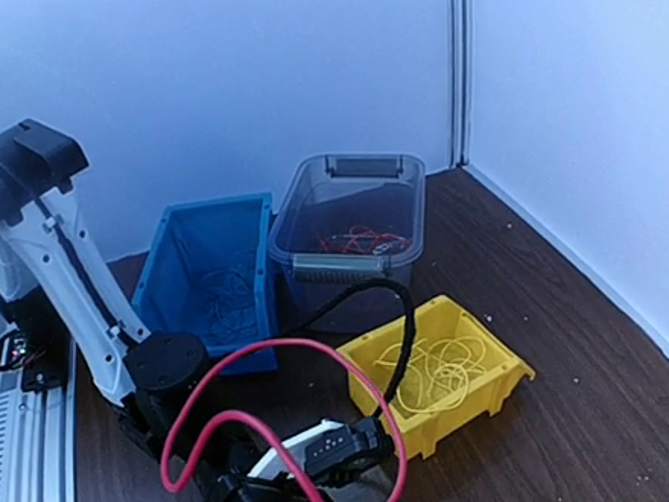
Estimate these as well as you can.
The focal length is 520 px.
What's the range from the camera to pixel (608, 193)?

630 millimetres.

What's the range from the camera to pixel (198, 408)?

332 millimetres.

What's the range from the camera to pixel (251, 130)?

834 millimetres.

